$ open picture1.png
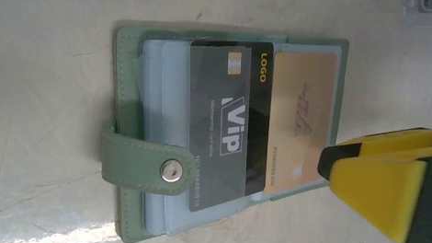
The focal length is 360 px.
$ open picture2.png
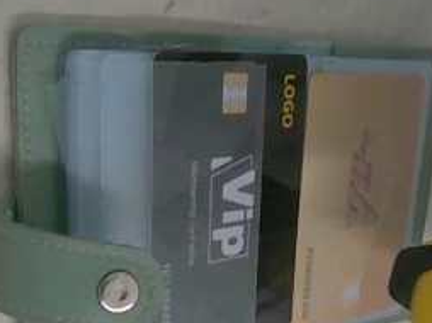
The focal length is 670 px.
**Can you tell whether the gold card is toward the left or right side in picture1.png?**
right

